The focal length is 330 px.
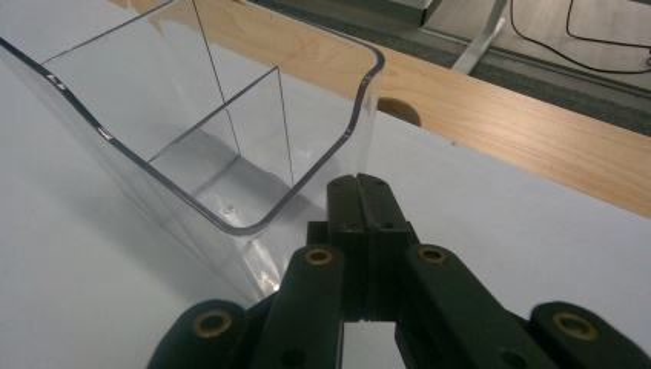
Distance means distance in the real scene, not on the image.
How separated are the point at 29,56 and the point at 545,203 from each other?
1.240ft

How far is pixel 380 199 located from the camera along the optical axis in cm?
9.3

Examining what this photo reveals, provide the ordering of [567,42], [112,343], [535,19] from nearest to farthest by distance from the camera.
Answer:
1. [112,343]
2. [567,42]
3. [535,19]

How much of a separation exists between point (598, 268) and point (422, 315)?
147mm

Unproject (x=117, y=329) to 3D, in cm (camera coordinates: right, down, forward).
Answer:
(-8.9, 6.3, 14.3)

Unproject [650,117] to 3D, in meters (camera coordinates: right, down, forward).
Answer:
(1.157, -0.236, 1.182)

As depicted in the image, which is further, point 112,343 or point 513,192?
point 513,192

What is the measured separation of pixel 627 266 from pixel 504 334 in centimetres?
15.8

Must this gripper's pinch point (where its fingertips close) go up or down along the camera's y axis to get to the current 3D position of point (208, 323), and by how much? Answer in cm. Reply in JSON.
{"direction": "down", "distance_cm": 1.7}

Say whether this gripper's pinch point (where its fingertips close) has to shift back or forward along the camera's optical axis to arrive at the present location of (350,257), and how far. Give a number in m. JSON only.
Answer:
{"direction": "back", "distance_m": 0.034}

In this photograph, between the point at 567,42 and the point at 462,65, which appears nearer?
the point at 462,65

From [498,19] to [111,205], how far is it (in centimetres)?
157.2

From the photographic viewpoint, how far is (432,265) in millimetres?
68

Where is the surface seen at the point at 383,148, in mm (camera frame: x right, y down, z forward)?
(35, -22, 202)

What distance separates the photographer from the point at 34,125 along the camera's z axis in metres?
0.215

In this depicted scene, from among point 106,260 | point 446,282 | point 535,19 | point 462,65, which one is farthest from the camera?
point 535,19

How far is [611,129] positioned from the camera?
0.239m

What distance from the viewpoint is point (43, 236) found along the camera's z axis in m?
0.169

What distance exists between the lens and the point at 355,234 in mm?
78

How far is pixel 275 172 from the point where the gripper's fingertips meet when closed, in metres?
0.092

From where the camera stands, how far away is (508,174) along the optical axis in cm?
19.0

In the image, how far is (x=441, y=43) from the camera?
141.3 centimetres

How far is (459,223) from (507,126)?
11.2cm

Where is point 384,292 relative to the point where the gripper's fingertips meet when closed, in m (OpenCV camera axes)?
(0.005, 0.019, -0.034)

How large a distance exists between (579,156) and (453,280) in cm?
22.2

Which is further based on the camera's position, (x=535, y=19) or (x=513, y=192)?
(x=535, y=19)

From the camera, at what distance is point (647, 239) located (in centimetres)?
16.6
